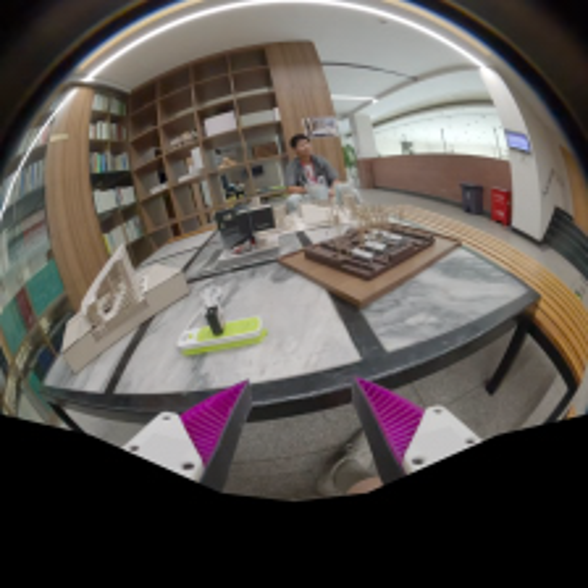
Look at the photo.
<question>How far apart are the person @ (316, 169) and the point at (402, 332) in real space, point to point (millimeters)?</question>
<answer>Around 2022 mm.</answer>
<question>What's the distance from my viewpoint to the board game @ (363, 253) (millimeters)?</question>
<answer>Around 666 mm.</answer>
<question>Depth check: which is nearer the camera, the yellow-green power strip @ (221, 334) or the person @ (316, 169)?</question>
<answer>The yellow-green power strip.</answer>
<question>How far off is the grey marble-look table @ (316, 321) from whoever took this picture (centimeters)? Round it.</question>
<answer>Around 49 cm.</answer>
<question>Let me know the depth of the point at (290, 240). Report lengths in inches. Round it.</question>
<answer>Around 43 in.</answer>
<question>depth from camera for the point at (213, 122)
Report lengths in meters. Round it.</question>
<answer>Around 2.30 m.</answer>
